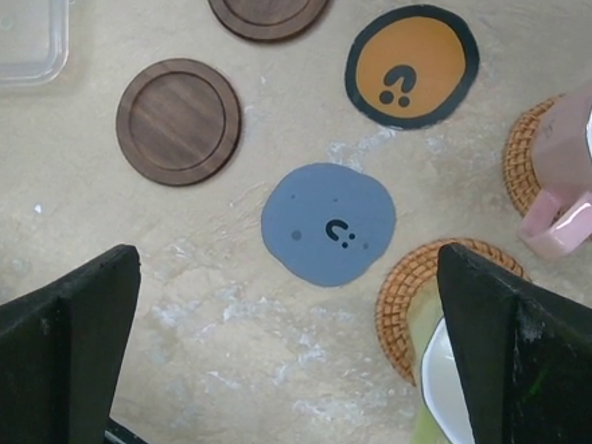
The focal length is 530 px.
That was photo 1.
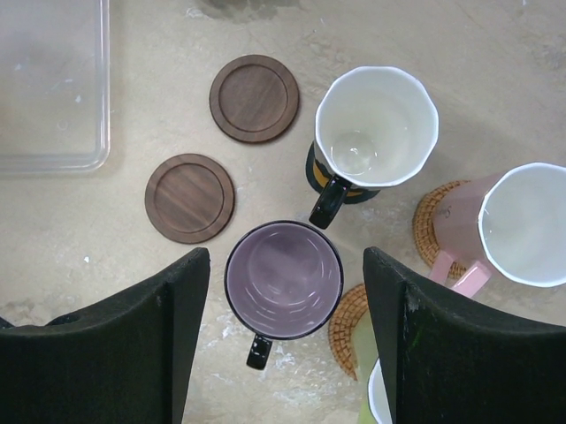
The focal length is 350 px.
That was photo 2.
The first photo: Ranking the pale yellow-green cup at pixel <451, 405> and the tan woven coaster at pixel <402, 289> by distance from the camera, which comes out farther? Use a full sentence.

Of the pale yellow-green cup at pixel <451, 405> and the tan woven coaster at pixel <402, 289>, the more remote from the camera is the tan woven coaster.

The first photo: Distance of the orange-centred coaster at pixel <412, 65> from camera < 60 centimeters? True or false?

true

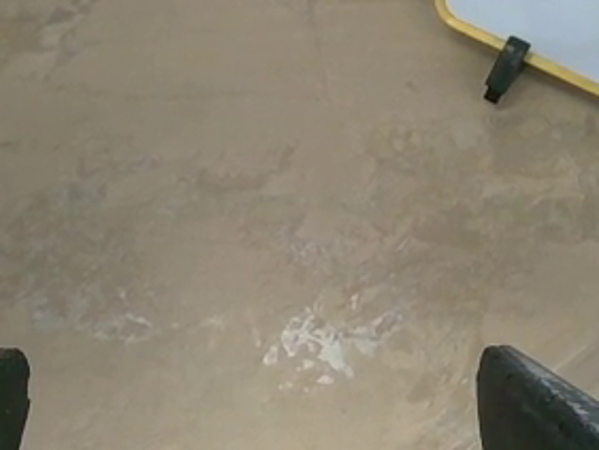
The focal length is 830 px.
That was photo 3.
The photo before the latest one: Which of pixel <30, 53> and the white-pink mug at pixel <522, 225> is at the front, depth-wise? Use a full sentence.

Between the white-pink mug at pixel <522, 225> and pixel <30, 53>, the nearer to the camera turns out to be the white-pink mug at pixel <522, 225>.

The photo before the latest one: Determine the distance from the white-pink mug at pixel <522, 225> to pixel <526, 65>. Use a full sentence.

The 3D distance between the white-pink mug at pixel <522, 225> and pixel <526, 65> comes to 17.6 centimeters.

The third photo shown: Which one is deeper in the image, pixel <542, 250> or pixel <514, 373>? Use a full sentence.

Comparing pixel <514, 373> with pixel <542, 250>, the object at greater depth is pixel <542, 250>.

